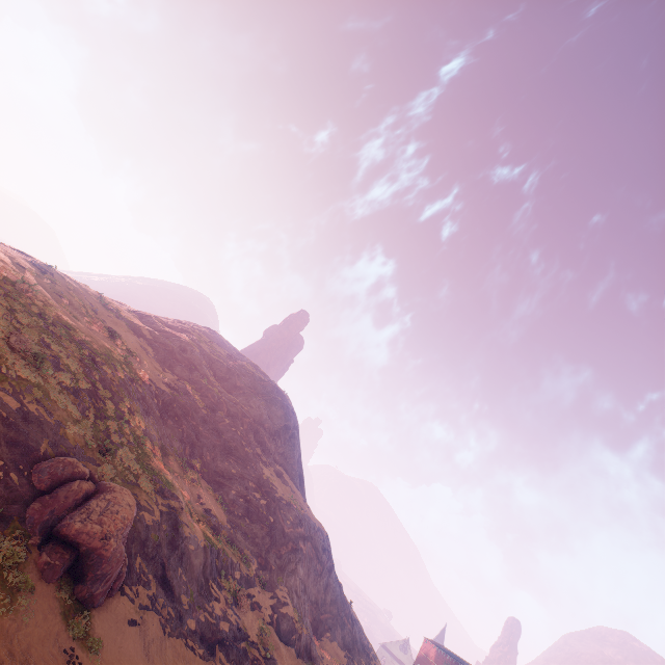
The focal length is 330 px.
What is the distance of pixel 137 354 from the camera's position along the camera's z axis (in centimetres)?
3164

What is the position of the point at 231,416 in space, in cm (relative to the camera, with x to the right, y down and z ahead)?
(-1223, 1009, 4012)

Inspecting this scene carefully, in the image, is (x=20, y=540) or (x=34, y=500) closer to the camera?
(x=20, y=540)

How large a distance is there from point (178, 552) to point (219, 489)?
38.1ft

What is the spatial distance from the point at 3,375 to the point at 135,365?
1512cm

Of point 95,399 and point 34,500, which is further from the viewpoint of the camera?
point 95,399

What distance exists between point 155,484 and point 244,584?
10210 millimetres

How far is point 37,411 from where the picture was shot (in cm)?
1465

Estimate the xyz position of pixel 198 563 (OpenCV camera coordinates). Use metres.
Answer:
(-7.75, 13.42, 19.30)

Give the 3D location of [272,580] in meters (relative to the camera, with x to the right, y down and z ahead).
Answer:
(-4.80, 19.93, 26.73)

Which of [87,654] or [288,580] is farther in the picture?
[288,580]

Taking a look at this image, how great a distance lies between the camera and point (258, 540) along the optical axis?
28.3 m

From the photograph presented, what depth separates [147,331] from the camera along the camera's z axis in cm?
3850

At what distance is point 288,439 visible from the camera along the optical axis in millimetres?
50656

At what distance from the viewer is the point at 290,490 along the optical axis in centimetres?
4050

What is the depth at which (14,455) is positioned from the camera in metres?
12.7

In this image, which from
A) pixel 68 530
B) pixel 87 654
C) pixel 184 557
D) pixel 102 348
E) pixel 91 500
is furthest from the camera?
pixel 102 348

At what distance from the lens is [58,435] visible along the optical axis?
1503 centimetres

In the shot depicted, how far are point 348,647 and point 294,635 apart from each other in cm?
1515

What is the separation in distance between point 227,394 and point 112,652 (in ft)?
106

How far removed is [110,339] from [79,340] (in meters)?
7.14

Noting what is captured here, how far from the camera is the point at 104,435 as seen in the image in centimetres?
1867

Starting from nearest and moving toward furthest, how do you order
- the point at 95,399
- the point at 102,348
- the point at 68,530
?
1. the point at 68,530
2. the point at 95,399
3. the point at 102,348
